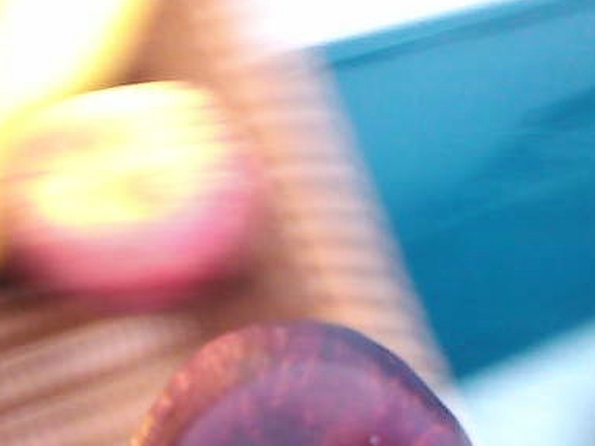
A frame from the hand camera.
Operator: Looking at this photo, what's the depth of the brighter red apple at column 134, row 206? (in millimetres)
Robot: 199 millimetres
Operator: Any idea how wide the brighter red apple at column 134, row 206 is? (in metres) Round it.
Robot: 0.07 metres
